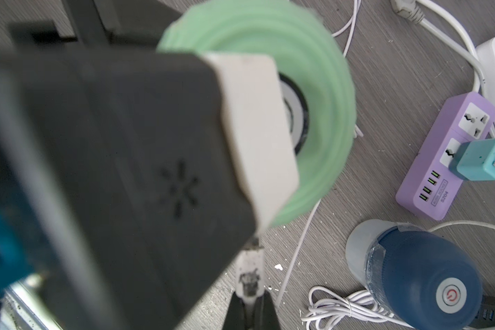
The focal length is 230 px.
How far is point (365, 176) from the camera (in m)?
0.312
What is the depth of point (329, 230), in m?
0.309
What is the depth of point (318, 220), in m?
0.307
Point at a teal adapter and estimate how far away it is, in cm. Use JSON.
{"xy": [475, 156], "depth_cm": 26.3}
